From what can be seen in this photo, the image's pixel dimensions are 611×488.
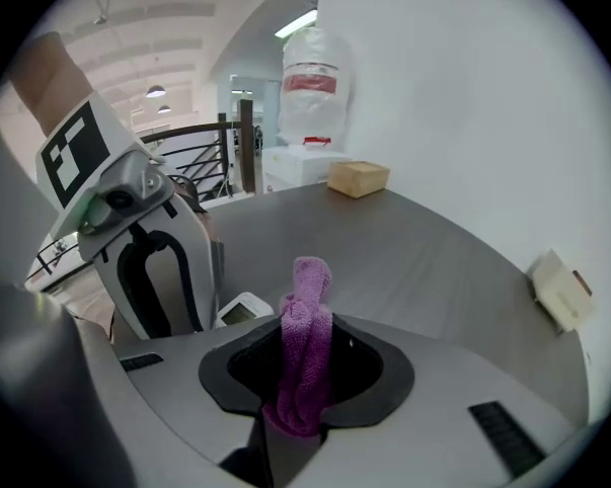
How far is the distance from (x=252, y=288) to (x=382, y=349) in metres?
0.161

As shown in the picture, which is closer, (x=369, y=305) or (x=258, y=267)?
(x=369, y=305)

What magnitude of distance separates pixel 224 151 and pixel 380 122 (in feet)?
5.959

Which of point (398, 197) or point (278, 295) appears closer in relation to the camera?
point (278, 295)

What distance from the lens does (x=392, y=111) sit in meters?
0.394

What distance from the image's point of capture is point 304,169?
472 mm

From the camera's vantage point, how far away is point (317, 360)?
0.268ft

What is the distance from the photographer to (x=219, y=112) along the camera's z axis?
1.979 m

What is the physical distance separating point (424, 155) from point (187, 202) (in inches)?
24.80

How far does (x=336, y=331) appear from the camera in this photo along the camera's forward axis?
0.274ft

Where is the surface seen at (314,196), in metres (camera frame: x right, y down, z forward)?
(0.026, -0.132, 0.414)

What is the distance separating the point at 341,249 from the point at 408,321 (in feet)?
0.475

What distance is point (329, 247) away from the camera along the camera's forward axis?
25.3 centimetres

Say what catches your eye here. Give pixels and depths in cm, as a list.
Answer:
- purple cloth (306,287): 10.3 cm

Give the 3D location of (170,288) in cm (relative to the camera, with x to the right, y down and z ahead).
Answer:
(-18.1, 6.0, 16.3)

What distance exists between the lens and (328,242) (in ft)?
0.863

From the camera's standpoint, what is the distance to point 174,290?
6.37 inches

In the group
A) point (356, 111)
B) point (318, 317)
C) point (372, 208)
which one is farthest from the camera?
point (356, 111)
